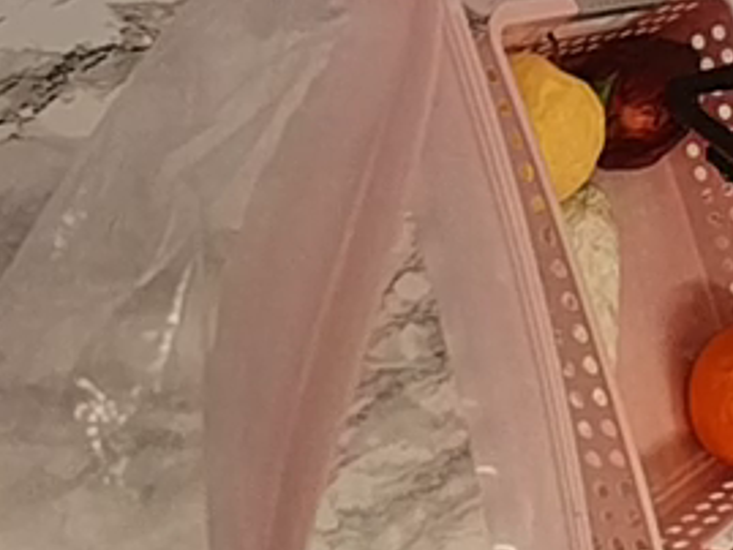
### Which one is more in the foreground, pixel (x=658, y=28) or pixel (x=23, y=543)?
pixel (x=23, y=543)

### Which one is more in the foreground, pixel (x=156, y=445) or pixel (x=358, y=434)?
pixel (x=156, y=445)

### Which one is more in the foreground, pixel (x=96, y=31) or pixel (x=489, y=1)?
pixel (x=96, y=31)

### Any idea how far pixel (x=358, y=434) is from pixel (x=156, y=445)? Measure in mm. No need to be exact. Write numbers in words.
ninety-nine millimetres

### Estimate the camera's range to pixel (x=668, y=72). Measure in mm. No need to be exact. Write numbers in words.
four hundred seventy-three millimetres

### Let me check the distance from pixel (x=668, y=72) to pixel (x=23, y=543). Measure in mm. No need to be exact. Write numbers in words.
three hundred ninety millimetres

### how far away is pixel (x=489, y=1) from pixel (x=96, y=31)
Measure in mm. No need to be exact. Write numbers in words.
two hundred thirty-two millimetres

